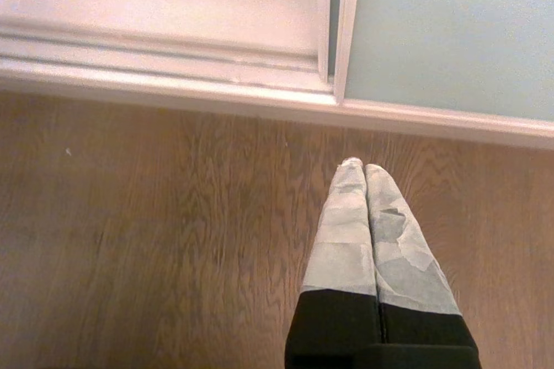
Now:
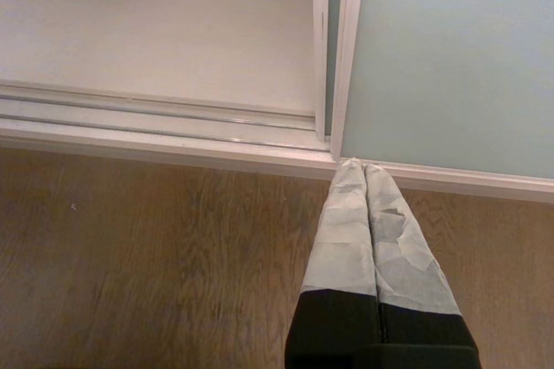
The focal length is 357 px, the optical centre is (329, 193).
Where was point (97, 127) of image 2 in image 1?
[88, 67]
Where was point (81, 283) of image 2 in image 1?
[82, 228]
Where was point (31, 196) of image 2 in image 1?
[24, 140]
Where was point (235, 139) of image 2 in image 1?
[234, 81]
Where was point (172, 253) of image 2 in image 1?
[172, 199]
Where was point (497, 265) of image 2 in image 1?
[502, 213]
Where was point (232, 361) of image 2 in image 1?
[235, 304]
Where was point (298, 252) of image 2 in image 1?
[300, 198]
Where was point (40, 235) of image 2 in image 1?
[36, 180]
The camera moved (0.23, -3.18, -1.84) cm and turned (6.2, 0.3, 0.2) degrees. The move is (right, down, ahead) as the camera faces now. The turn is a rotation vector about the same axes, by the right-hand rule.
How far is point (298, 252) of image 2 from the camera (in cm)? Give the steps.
Same point in image 1: (300, 198)
Lens distortion: small
Without the rotation = (300, 198) rotated by (-6.2, -0.3, -0.2) degrees = (298, 237)
Disparity in y = 237 − 252 = -15 px
Pixels from centre = 237 − 193 = 44 px
Depth = (focal length × move down − pixels from centre × move ahead) ÷ disparity = (357 × (-3.18) − 44 × (-1.84)) ÷ (-15) = (-1135.26 − (-80.96)) ÷ (-15) = -1054.3 ÷ (-15) = 70.3 cm
